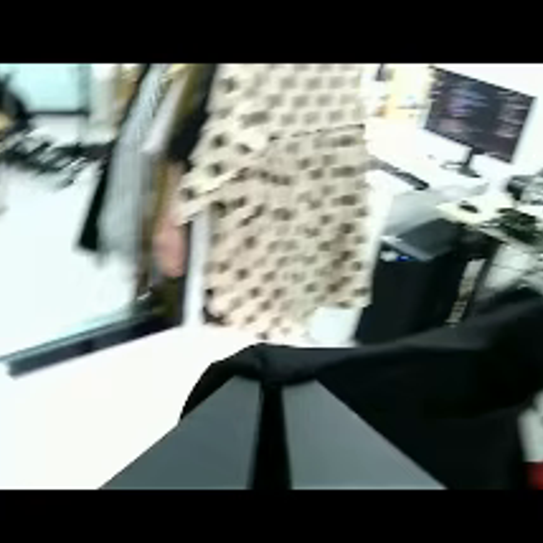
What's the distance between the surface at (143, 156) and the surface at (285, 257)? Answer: approximately 36 centimeters
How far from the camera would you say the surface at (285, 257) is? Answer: approximately 130 centimeters
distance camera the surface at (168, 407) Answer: approximately 104 centimeters
